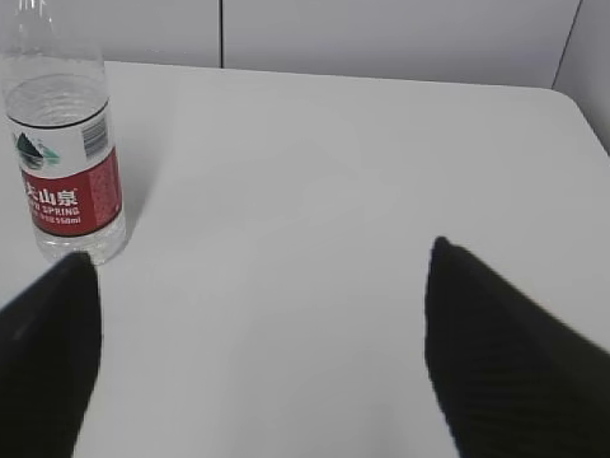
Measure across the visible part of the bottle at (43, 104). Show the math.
Actual size: about 6.2 cm
Edges: (4, 111), (108, 95)
Size in the image = sqrt((108 - 4)^2 + (111 - 95)^2) = 105 px
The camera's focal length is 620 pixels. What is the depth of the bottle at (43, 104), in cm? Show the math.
Depth = focal length * actual size / size in the image = 620 * 6.2 / 105 = 36.6 cm
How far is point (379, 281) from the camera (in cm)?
44.9
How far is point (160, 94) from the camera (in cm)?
65.1
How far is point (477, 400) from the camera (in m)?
0.099
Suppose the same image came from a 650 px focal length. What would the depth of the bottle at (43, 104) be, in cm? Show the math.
Depth = focal length * actual size / size in the image = 650 * 6.2 / 105 = 38.4 cm
